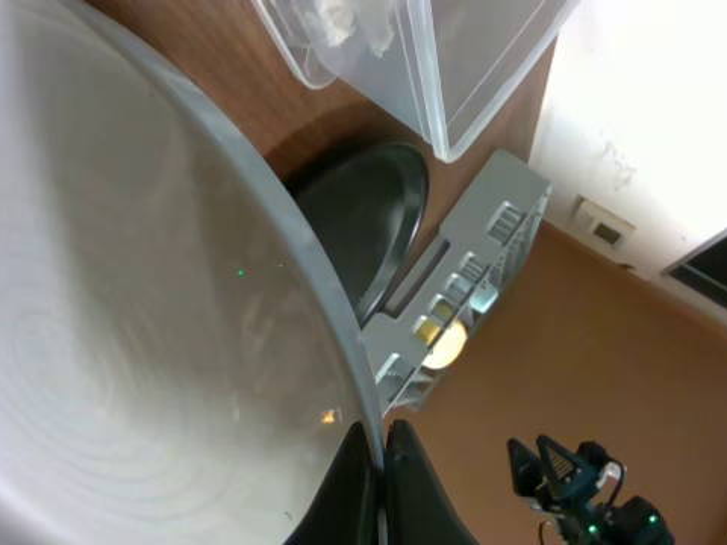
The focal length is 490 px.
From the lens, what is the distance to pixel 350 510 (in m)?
0.06

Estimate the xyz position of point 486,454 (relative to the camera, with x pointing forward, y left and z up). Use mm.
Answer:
(1125, -287, -423)

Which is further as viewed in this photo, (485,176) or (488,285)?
(488,285)

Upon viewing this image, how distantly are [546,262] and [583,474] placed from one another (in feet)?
2.11

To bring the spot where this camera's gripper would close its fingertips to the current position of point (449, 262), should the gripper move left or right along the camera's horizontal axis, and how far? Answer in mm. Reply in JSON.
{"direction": "right", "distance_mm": 127}

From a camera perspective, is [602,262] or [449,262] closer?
[449,262]

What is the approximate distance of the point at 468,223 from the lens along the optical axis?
743 mm

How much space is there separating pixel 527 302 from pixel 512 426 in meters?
0.29

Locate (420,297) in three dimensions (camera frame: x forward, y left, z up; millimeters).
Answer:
(739, -86, -38)

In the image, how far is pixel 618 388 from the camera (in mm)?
1082

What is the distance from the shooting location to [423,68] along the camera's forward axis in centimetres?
19.0

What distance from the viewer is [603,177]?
901 millimetres

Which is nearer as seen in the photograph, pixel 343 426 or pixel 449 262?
pixel 343 426

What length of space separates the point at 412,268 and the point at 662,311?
2.315 ft

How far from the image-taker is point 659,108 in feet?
2.15

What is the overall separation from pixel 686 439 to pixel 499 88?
3.558 feet

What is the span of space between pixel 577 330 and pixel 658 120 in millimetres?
582

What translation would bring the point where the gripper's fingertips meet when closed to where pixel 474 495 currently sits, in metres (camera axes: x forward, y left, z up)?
(1.019, -0.253, -0.480)

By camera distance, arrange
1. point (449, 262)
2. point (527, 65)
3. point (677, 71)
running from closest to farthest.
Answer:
1. point (527, 65)
2. point (677, 71)
3. point (449, 262)

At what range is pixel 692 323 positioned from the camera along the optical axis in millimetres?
1068

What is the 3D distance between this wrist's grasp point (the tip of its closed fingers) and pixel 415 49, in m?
0.15

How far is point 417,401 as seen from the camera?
1.14 meters

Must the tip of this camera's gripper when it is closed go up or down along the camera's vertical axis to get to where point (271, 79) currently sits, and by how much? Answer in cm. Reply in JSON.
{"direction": "up", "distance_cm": 14.0}

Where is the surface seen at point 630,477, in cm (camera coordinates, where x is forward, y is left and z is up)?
(103.8, -58.4, -44.8)

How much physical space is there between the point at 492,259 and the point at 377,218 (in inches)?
10.92

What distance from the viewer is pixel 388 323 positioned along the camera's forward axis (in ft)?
2.41

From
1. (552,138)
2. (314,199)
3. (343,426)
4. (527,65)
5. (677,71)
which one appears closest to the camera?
(343,426)
